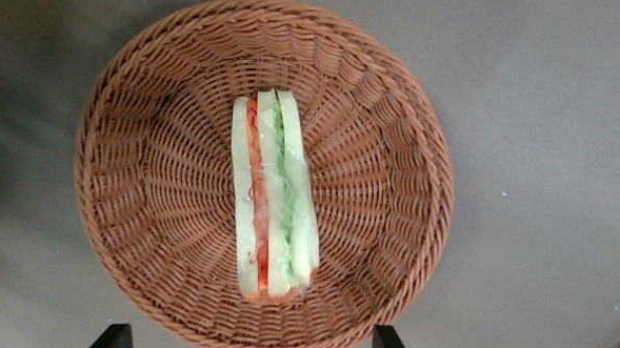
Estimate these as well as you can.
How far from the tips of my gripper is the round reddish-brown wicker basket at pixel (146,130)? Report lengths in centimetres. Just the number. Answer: 24.0
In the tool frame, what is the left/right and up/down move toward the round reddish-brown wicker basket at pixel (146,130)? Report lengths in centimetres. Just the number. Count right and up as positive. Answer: -10.5, 7.9
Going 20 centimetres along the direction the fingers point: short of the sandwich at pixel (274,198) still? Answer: no
